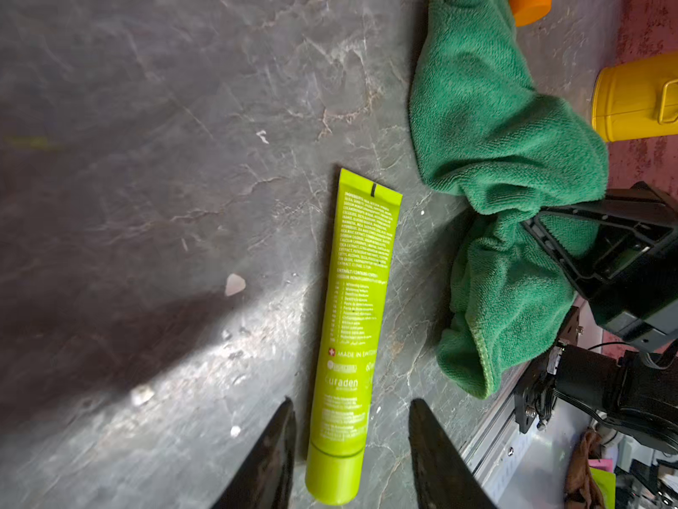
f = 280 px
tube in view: Yes
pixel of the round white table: Round white table not found
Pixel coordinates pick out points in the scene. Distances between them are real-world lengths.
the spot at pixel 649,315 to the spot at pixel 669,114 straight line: 31 cm
